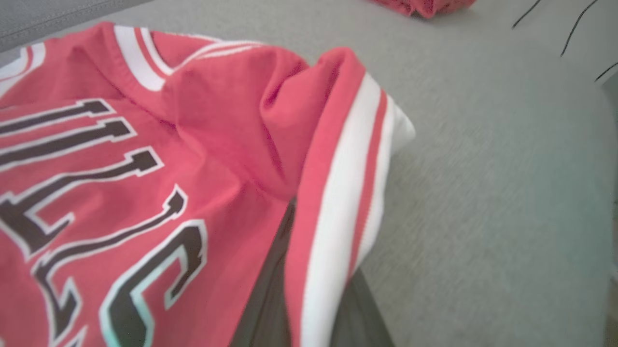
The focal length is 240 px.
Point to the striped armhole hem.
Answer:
(337, 232)

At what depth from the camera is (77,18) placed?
6.85 inches

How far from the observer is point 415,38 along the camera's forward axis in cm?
23.9

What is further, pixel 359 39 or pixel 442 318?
pixel 359 39

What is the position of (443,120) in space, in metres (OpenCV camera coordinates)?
(0.106, -0.050, 0.182)

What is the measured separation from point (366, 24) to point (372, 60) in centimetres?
6.4

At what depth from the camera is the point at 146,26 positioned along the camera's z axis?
6.99 inches

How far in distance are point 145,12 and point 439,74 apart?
0.859 feet

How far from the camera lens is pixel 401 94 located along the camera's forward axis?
0.630ft

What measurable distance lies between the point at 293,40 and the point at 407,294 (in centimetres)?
20.3

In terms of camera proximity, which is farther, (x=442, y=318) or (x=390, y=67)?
(x=390, y=67)

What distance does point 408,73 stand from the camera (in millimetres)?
206

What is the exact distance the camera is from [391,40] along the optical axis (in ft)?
0.75

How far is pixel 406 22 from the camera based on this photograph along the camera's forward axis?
0.26 m

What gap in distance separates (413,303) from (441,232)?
0.04m

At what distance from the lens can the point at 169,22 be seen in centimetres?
18.5

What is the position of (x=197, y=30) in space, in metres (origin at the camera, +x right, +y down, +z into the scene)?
(-0.087, -0.123, 0.183)
